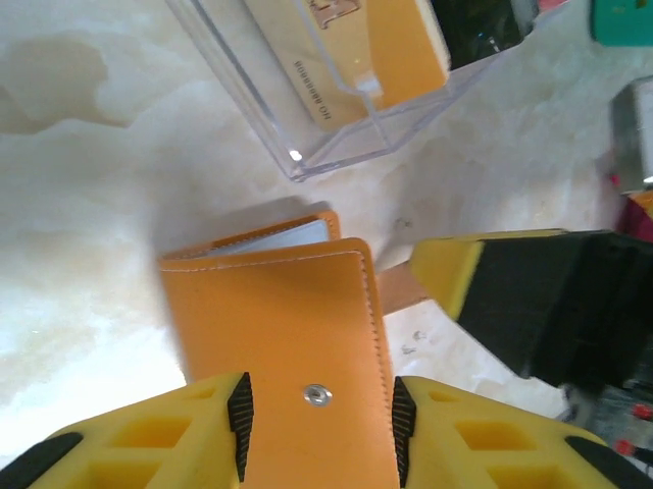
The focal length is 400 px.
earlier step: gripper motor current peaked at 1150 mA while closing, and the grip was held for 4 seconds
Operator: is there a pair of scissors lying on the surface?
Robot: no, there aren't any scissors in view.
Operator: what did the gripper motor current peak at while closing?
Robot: it peaked at 1150 mA.
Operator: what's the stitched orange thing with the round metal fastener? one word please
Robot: wallet
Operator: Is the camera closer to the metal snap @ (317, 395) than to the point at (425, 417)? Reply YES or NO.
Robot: NO.
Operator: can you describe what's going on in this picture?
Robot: yellow and black gripper fingers are reaching in over an orange stitched wallet on a pale, marbled surface. a clear plastic container holding some items sits near the top, and there's a black and yellow object on the right with more clutter along the edge.
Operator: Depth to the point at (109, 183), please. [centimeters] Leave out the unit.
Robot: 13.3
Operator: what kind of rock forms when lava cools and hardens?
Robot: igneous rock
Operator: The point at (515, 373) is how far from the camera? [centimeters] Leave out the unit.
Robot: 15.6
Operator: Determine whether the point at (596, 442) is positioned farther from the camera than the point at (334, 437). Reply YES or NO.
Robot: NO.
